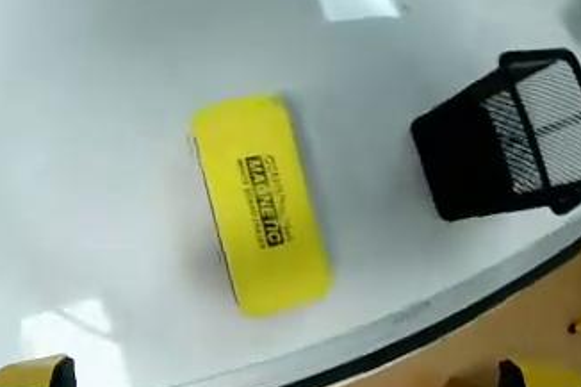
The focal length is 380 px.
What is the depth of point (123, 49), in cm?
20.6
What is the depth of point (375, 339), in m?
0.214
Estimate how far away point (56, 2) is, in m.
0.200
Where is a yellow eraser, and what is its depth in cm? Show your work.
Pixel: (245, 136)
Opposite edges: (235, 101), (287, 306)
Size in pixels = sqrt((287 - 235)^2 + (306 - 101)^2) = 211 px
Real size: about 10.6 cm
Distance = focal length * real size / size in pixels = 380 * 10.6 / 211 = 19.1 cm
